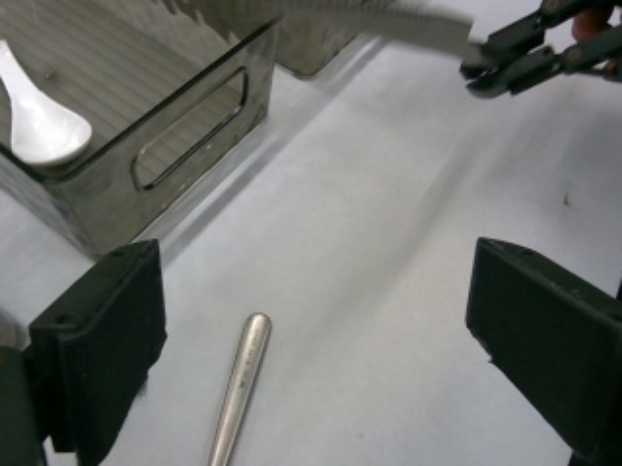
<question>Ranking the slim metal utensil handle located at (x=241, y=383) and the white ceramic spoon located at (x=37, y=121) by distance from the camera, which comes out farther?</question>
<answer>The white ceramic spoon.</answer>
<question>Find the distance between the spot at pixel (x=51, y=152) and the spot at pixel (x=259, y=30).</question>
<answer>12.9 cm.</answer>
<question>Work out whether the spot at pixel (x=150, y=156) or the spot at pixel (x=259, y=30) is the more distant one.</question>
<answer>The spot at pixel (x=150, y=156).</answer>
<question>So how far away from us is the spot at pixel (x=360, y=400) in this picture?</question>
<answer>20.7 cm.</answer>
